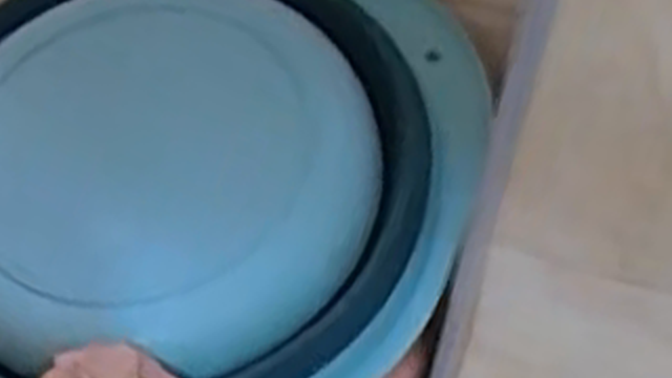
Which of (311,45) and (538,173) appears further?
(311,45)

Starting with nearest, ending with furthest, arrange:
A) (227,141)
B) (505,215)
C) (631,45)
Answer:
(631,45)
(505,215)
(227,141)

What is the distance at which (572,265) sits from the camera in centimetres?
70.3

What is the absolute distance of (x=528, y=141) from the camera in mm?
679

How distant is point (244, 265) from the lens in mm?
758

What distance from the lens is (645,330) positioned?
72.0cm

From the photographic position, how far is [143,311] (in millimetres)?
726

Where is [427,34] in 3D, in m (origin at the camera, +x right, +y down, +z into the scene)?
(0.056, -0.095, 0.841)

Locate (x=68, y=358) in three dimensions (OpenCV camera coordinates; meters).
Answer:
(-0.139, 0.089, 0.692)

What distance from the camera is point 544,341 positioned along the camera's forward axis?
734 millimetres

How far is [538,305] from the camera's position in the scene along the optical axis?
2.367ft

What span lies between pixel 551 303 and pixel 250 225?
0.566 ft

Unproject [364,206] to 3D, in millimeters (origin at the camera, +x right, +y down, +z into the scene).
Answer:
(16, 10, 789)

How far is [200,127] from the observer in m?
0.817

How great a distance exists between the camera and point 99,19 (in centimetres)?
84.6

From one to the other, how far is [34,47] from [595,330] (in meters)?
0.382

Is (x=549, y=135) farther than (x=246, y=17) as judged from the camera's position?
No

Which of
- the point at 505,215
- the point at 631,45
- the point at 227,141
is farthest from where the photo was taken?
the point at 227,141

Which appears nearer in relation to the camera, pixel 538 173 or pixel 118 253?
pixel 538 173

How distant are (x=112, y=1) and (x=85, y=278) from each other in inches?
8.22

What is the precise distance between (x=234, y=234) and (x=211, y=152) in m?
0.064

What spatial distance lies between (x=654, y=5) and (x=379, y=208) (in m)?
0.234
